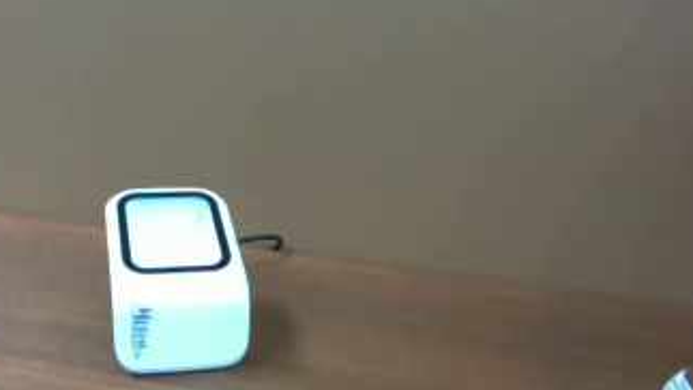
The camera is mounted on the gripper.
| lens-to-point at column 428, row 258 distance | 0.636 m |
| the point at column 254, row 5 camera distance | 0.574 m |
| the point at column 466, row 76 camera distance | 0.581 m |
